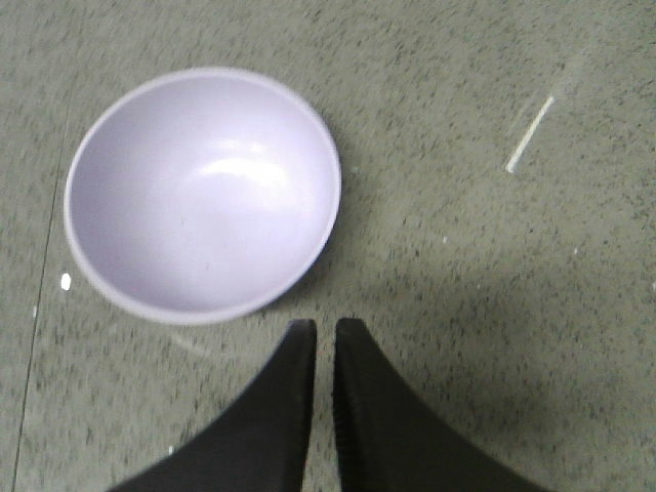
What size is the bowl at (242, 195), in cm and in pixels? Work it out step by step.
Physical size ≈ 13.3 cm
Edges: (65, 195), (339, 195)
Size in pixels = 339 − 65 = 274 px
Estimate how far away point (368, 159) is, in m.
0.325
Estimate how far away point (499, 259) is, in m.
0.302
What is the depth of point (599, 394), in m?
0.274
